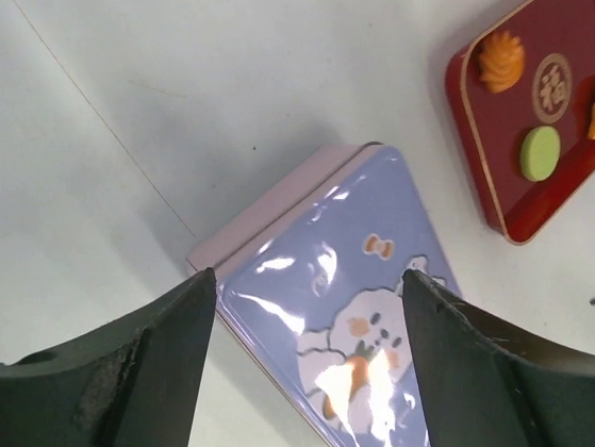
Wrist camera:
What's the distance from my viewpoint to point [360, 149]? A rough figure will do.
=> around 20 cm
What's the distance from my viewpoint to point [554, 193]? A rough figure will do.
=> around 35 cm
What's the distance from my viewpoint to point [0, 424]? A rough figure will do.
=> around 5 cm
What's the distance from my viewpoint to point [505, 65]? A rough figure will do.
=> around 29 cm
